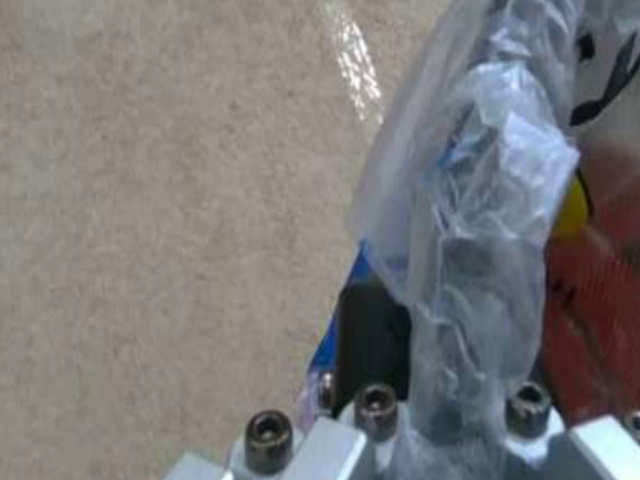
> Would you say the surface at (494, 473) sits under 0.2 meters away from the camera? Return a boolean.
True
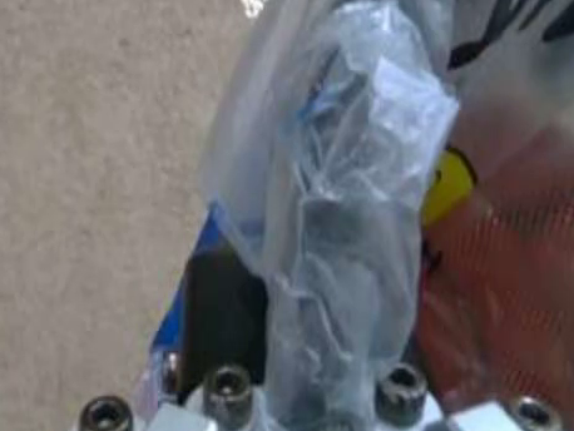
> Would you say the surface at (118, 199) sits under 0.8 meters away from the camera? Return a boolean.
True
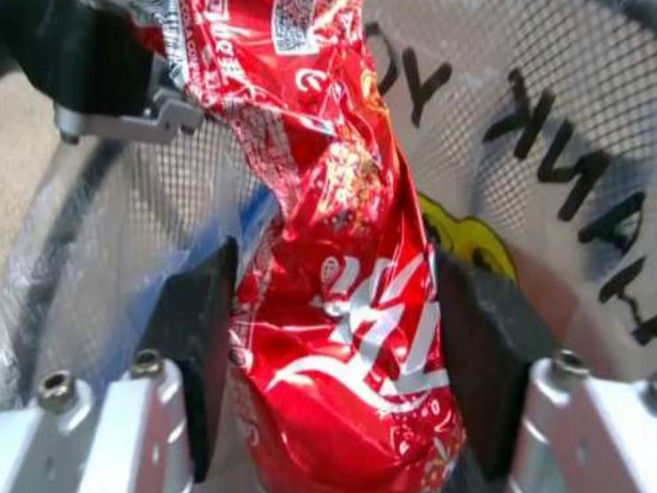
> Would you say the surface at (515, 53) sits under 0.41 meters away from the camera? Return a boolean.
True
